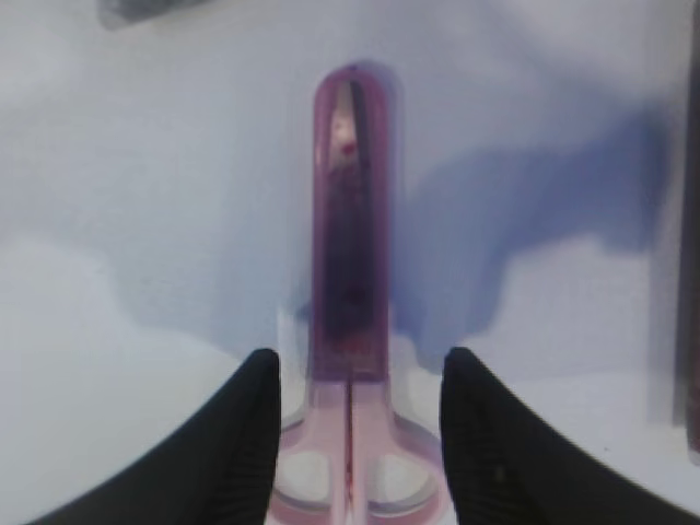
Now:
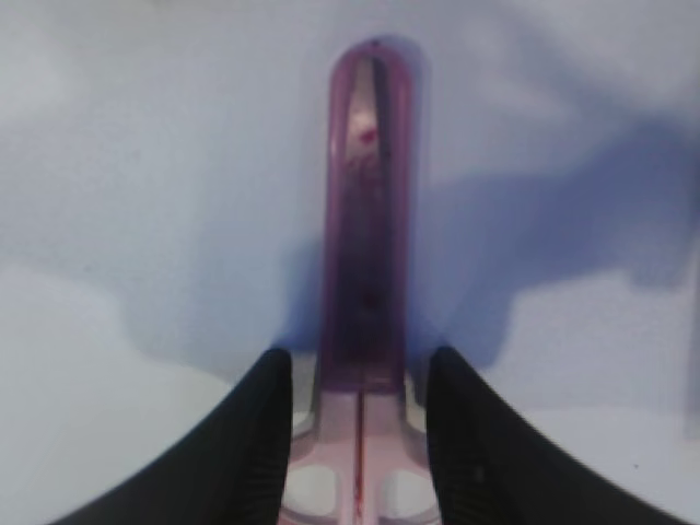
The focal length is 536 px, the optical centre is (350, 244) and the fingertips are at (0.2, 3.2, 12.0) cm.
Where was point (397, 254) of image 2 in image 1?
[379, 251]
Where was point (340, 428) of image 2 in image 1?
[331, 415]
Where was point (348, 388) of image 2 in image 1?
[337, 378]
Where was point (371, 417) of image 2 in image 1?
[359, 404]
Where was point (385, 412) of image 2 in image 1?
[372, 399]
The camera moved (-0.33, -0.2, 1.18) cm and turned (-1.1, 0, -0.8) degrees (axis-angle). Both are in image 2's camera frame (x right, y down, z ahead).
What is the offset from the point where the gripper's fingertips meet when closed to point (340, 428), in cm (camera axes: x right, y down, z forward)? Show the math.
Same point in image 1: (331, 415)
Lens distortion: small
Corrected for the turn = (331, 415) rotated by (1.1, 0, 0.8) degrees = (329, 403)
Parallax in y = 403 - 428 = -25 px
Pixels from centre = 403 - 244 = 159 px
Depth = (focal length * move down - pixels from centre * move ahead) / parallax = (536 * (-0.2) - 159 * 1.18) / (-25) = (-107.2 - 187.62) / (-25) = -294.82 / (-25) = 11.8 cm
Right of the camera = (x - centre x) * depth / focal length = (340 - 350) * 11.8 / 536 = -0.2 cm
Down from the camera = (y - centre y) * depth / focal length = (428 - 244) * 11.8 / 536 = 4.1 cm
From the fingertips = (right, down, depth) - fingertips = (-0.2, 4.1, 11.8) - (0.2, 3.2, 12.0) = (-0.4, 0.9, -0.2) cm
Would the fingertips close on that exact spot? yes
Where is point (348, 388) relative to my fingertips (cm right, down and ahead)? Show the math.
Same point in image 1: (337, 378)
Lens distortion: small
Corrected for the turn = (337, 378) rotated by (1.1, 0, 0.8) degrees = (335, 367)
Parallax in y = 367 - 388 = -21 px
Pixels from centre = 367 - 244 = 123 px
Depth = (focal length * move down - pixels from centre * move ahead) / parallax = (536 * (-0.2) - 123 * 1.18) / (-21) = (-107.2 - 145.14) / (-21) = -252.34 / (-21) = 12.0 cm
Right of the camera = (x - centre x) * depth / focal length = (348 - 350) * 12.0 / 536 = 0.0 cm
Down from the camera = (y - centre y) * depth / focal length = (388 - 244) * 12.0 / 536 = 3.2 cm
From the fingertips = (right, down, depth) - fingertips = (0.0, 3.2, 12.0) - (0.2, 3.2, 12.0) = (-0.2, 0.0, 0.0) cm
Would the fingertips close on that exact spot? yes
